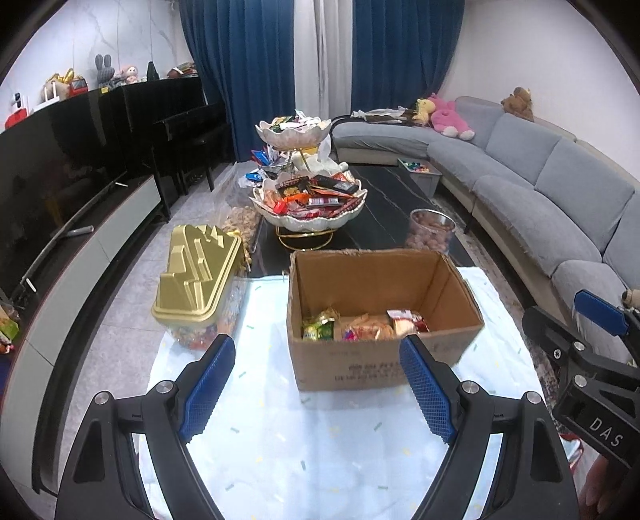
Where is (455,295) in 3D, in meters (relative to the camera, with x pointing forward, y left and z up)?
(0.315, -0.200, -0.034)

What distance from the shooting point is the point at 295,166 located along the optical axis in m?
0.88

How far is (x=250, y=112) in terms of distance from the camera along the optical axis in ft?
6.86

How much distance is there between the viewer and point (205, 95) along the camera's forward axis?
1971 mm

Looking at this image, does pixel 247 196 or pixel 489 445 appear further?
pixel 247 196

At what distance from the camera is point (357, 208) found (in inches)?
20.90

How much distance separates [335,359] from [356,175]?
863mm

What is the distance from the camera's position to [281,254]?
23.10 inches

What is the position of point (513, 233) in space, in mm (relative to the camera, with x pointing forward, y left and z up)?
(838, -880, 172)

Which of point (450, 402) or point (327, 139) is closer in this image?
point (450, 402)

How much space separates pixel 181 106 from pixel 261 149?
3.323 feet

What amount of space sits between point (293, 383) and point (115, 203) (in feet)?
4.73

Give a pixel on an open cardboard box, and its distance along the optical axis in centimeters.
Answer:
(360,360), 26.6 centimeters

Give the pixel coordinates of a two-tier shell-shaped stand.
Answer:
(310, 216)

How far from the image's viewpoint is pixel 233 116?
2.10m

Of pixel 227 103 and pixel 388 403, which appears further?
pixel 227 103

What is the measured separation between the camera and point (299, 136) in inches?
19.94

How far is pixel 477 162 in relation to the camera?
1212 millimetres

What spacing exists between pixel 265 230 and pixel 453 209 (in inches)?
58.47
